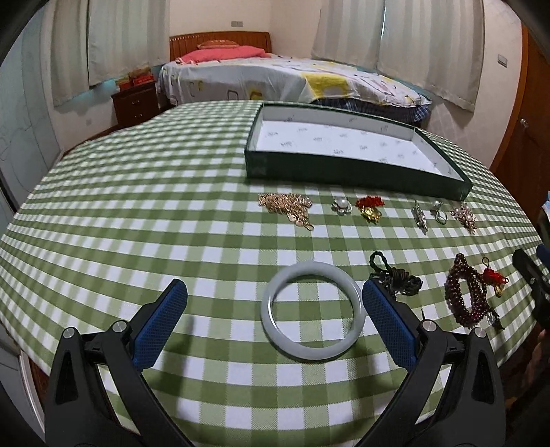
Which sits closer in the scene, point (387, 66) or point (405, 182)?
point (405, 182)

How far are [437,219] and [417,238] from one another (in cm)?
5.8

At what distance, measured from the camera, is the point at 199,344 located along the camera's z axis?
110 millimetres

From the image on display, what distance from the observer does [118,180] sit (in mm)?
230

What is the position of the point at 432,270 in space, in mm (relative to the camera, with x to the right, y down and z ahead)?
(145, 45, 153)

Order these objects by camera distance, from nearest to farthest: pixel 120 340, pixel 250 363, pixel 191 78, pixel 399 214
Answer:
pixel 120 340 → pixel 250 363 → pixel 399 214 → pixel 191 78

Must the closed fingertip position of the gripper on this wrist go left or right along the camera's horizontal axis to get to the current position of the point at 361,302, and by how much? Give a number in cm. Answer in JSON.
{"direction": "right", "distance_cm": 6.0}

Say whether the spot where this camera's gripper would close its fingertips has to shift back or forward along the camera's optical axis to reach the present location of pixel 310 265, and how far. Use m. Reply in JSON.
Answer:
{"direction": "forward", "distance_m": 0.020}

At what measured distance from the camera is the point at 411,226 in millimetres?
192

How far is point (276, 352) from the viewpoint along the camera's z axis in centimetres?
11.0

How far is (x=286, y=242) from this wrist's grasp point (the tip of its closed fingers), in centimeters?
4.6

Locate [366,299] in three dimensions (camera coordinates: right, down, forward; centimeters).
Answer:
(5.0, 4.3, 10.3)

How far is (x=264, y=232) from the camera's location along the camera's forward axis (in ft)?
0.58

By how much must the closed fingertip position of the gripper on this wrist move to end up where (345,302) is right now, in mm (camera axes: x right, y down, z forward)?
(49, 22, 5)

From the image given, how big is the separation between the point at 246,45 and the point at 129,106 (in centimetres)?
163.2

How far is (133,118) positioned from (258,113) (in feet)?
6.63

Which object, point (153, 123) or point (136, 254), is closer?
point (136, 254)

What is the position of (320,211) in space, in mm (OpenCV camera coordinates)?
(43, -10, 200)

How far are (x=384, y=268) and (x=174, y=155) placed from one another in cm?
29.4

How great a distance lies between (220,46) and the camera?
5.160 feet

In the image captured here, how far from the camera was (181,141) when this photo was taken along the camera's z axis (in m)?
0.31

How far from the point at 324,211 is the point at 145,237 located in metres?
0.17

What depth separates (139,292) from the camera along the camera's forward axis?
5.08 inches

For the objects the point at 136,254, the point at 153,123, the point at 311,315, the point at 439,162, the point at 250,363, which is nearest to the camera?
the point at 250,363

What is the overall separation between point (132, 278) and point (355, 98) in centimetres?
85.9

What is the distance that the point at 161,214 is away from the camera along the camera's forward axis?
0.19m

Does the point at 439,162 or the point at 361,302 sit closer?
the point at 361,302
